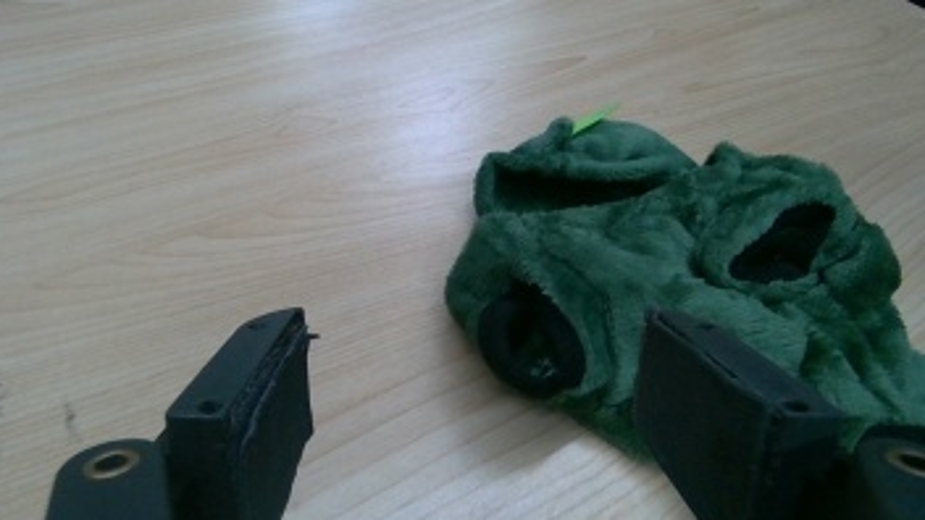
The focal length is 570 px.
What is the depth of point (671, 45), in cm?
37.4
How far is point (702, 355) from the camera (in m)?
0.082
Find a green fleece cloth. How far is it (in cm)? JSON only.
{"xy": [734, 240], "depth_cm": 21.4}
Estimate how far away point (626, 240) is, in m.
0.227
